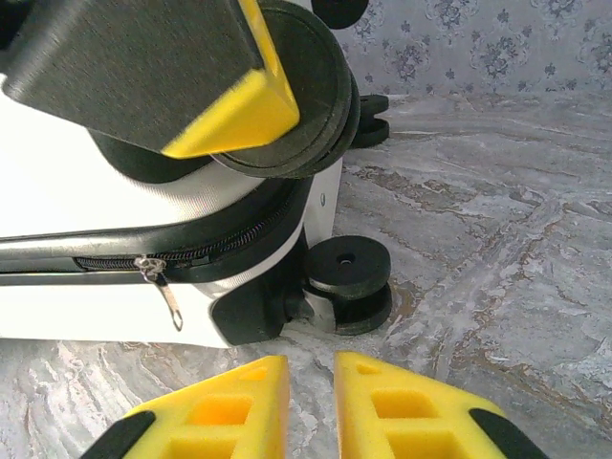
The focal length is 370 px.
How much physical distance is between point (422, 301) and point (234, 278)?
135 millimetres

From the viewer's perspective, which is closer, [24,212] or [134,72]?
[134,72]

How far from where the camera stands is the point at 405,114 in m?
0.473

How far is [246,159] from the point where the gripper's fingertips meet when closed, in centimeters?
7.4

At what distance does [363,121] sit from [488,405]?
0.393 metres

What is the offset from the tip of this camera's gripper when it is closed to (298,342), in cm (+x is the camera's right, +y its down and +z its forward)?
(-0.7, 4.1, 16.1)

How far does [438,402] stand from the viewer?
0.216 ft

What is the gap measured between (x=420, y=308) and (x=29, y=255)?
0.777ft

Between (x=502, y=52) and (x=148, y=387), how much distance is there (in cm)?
52.4

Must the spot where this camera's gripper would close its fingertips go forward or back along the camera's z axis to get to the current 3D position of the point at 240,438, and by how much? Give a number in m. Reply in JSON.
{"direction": "back", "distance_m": 0.036}

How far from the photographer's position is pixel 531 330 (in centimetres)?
22.4

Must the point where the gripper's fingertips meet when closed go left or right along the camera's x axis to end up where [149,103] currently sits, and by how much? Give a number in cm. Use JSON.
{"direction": "left", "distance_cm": 3.7}

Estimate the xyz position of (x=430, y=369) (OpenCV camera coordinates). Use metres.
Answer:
(0.073, 0.083, 0.220)

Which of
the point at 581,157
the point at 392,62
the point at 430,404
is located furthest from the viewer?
the point at 392,62

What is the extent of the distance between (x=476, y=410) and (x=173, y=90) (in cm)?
8.7

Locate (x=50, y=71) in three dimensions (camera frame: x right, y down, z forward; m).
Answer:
(-0.053, -0.033, 0.077)

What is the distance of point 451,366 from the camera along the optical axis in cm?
21.8

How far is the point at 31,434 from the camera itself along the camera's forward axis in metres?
0.244

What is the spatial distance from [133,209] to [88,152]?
3.1 centimetres

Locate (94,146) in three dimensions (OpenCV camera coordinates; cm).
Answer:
(-8.7, -3.4, 15.2)

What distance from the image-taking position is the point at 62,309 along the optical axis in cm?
23.7

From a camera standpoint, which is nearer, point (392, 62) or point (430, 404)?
point (430, 404)

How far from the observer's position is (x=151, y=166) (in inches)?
6.19

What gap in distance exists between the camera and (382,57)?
0.529 metres

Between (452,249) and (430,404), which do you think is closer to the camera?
(430,404)

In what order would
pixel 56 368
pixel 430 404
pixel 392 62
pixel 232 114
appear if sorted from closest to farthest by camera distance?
1. pixel 430 404
2. pixel 232 114
3. pixel 56 368
4. pixel 392 62

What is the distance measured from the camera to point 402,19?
1.595 feet
